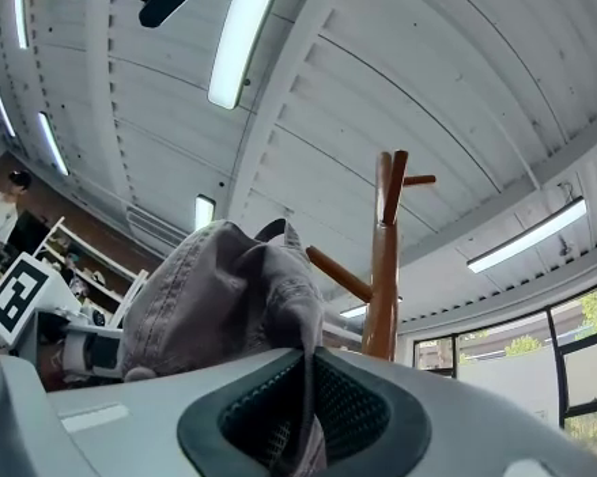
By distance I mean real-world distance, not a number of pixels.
- How far would I have to move to get from point (242, 146) to point (138, 246) in a straight line?
- Roughly 316 cm.
- How far from the camera would you say point (242, 146) is?
- Its depth is about 179 cm.
- At what distance from the camera does point (253, 180) appear?
- That's 201 cm.
- what's the real distance point (253, 180) to point (366, 99)
- The distance is about 125 cm.
- Is point (314, 227) located more distant from the camera compared to point (138, 246)? Return a boolean.
- false
- depth check: point (366, 99) beyond point (302, 333)? Return a boolean.
- true
